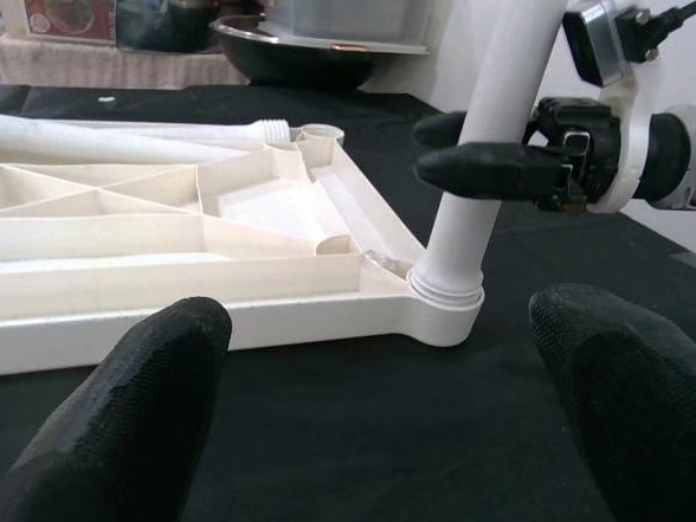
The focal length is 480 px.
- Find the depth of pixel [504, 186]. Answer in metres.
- 0.241m
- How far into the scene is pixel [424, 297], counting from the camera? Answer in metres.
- 0.314m
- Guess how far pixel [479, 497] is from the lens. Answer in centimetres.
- 24.0cm
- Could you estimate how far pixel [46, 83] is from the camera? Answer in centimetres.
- 91.4cm
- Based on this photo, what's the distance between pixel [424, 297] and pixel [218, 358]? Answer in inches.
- 9.2in
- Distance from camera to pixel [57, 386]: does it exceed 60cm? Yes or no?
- No
